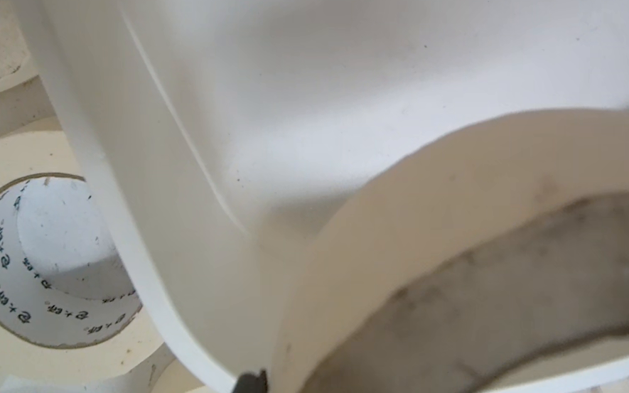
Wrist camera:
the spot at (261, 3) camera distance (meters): 0.22
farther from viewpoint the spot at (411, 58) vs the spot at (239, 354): spot at (411, 58)
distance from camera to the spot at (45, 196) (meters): 0.25
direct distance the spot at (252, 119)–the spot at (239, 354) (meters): 0.10
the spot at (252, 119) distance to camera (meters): 0.23
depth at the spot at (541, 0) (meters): 0.22
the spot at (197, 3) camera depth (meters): 0.21
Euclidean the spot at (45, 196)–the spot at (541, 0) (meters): 0.26
